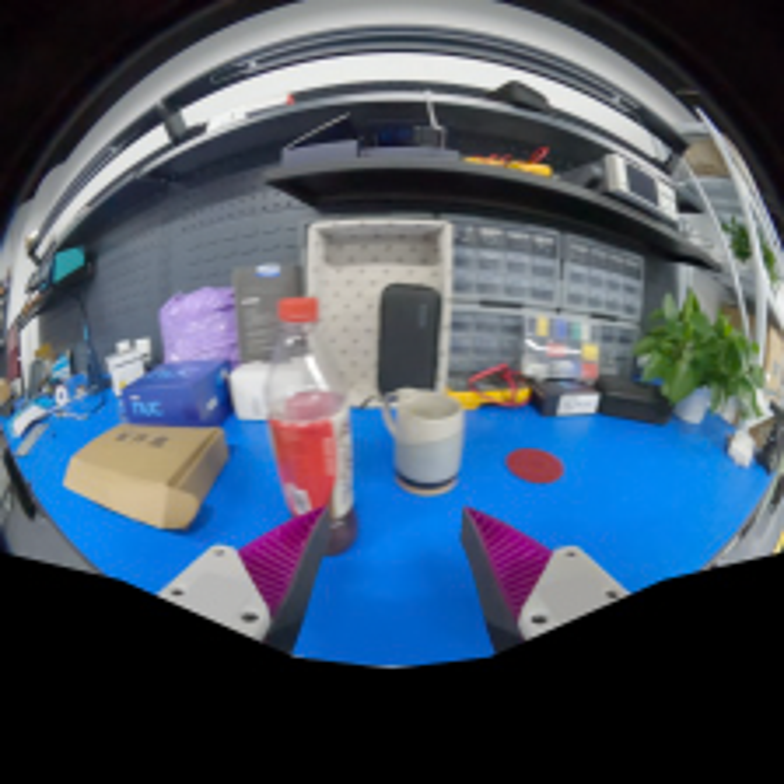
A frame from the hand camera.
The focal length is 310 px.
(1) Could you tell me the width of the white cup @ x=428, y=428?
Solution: 7.8 centimeters
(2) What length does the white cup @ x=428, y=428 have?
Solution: 12.6 centimeters
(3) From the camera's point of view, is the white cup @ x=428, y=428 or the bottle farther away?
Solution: the white cup
